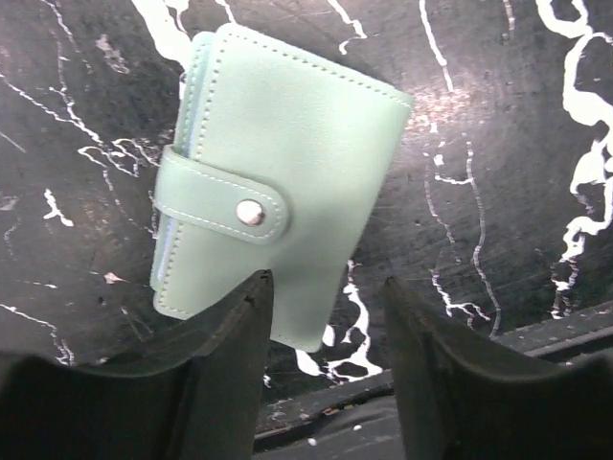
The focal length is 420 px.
table pixel	(528, 96)
depth order point (34, 179) vs point (290, 56) - farther	Point (34, 179)
point (510, 143) z-depth	0.17m
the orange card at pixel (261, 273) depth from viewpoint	No orange card in view
